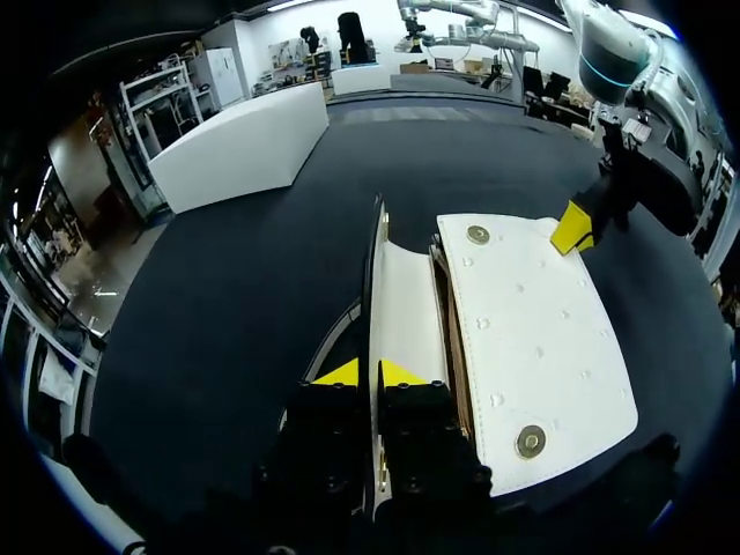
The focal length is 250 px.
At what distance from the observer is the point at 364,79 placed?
109.7cm

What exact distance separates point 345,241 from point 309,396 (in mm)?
219

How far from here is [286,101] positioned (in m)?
0.328

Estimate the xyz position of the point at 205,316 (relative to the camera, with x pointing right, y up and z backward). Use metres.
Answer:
(-0.189, -0.046, -0.234)

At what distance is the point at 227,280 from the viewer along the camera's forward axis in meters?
0.266

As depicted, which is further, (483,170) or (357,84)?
(357,84)

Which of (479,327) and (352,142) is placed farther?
(352,142)

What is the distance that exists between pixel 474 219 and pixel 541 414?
0.556ft

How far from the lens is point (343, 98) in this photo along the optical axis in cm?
100.5

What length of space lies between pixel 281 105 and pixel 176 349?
38.8 centimetres

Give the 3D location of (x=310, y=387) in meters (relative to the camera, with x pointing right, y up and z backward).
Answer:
(-0.023, -0.044, -0.088)

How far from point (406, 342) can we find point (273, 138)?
35.4 cm

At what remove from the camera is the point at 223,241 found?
0.319m

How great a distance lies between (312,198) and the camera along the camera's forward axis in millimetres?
357

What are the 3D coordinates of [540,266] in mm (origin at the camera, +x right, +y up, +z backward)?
(137, 8, -162)

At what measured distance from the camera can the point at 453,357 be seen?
13.9cm

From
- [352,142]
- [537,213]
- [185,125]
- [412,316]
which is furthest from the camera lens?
[185,125]

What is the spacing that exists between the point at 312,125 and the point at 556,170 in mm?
562

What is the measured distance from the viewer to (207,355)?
20.1 centimetres

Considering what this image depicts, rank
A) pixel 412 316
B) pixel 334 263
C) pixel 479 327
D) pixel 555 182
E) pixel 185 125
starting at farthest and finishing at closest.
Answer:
pixel 185 125
pixel 555 182
pixel 334 263
pixel 412 316
pixel 479 327

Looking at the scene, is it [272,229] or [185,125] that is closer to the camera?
[272,229]

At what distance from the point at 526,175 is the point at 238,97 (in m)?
5.225

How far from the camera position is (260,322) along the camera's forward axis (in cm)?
22.3
